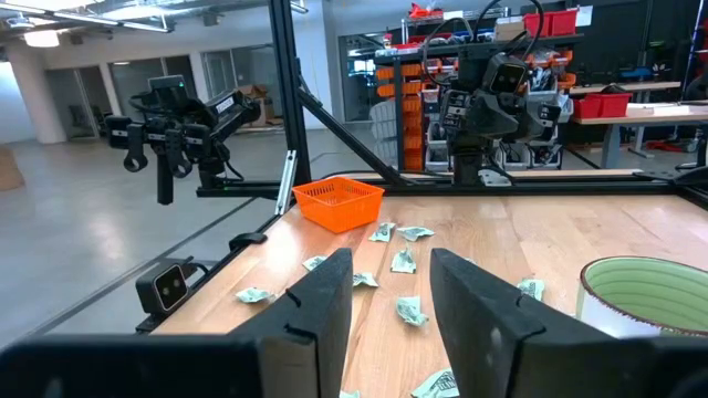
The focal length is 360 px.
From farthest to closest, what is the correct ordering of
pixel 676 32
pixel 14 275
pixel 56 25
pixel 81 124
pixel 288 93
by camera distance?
pixel 81 124 > pixel 56 25 > pixel 676 32 > pixel 14 275 > pixel 288 93

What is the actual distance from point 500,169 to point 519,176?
7.1 centimetres

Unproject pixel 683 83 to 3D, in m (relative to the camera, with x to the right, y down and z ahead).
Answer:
(3.151, -1.146, 3.413)

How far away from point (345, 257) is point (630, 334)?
0.201 meters

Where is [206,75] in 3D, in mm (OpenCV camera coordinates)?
(-2071, -1745, 4898)

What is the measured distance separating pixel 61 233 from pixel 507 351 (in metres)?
3.849

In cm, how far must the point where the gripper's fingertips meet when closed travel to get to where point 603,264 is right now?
22.6

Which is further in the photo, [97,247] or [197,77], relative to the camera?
[197,77]

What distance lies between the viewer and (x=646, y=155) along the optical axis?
11.542ft

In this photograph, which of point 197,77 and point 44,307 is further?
point 197,77

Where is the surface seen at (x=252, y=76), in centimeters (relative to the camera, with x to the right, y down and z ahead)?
(-144.0, -174.2, 494.4)

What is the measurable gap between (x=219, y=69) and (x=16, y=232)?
2.980 m

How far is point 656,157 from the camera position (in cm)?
340.8

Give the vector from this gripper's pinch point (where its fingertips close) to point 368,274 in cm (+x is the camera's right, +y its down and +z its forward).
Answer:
(0.5, 7.3, 34.2)

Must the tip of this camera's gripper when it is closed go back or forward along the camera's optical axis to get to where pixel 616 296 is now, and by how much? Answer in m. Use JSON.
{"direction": "forward", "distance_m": 0.147}

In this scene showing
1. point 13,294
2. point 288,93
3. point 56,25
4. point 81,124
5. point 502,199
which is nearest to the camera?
point 502,199

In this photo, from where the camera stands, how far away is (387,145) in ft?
8.863

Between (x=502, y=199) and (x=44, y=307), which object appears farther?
(x=44, y=307)

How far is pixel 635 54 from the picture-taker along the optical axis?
11.573 feet

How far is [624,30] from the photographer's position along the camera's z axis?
11.471 feet

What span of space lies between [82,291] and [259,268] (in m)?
2.247

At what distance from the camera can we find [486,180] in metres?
0.731

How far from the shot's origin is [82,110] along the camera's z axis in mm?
4921

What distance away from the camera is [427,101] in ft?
7.927

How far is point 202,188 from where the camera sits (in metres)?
0.876

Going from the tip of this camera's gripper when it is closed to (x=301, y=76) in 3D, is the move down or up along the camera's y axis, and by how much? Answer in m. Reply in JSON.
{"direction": "up", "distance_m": 0.288}

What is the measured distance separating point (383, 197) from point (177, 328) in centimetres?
47.6
